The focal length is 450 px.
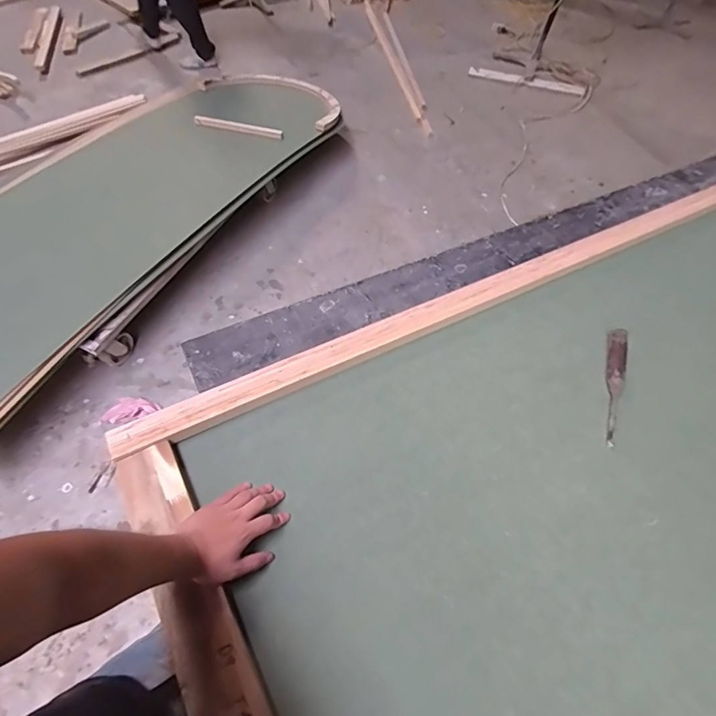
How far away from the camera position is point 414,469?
2.279ft

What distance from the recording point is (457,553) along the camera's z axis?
0.633 meters

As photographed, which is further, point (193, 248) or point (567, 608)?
point (193, 248)

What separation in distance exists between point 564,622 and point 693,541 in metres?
0.261

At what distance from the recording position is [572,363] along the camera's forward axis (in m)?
0.819

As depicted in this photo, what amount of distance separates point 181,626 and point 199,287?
4.870ft

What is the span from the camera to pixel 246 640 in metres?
0.555

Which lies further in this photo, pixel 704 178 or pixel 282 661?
pixel 704 178

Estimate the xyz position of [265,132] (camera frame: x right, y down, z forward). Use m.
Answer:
(-0.428, -1.041, 2.076)

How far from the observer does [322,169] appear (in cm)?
222.8

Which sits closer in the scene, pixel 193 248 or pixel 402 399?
pixel 402 399

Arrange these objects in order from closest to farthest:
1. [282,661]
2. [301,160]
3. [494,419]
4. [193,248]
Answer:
1. [282,661]
2. [494,419]
3. [193,248]
4. [301,160]

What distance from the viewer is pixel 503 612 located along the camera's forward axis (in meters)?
0.593

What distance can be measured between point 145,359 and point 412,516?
133.5cm

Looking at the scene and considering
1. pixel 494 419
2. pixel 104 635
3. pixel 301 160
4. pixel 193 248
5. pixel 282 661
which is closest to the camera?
pixel 282 661

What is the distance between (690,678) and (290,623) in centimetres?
49.5

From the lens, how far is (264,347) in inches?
32.14

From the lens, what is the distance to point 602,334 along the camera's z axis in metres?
0.858

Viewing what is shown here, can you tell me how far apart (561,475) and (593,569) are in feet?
0.449

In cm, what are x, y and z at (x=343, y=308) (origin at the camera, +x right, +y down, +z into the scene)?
(-3.0, -9.7, 88.3)

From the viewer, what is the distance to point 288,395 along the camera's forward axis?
74.3 cm

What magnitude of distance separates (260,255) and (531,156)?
5.377ft

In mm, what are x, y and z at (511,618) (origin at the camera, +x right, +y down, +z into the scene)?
(199, 338, 588)
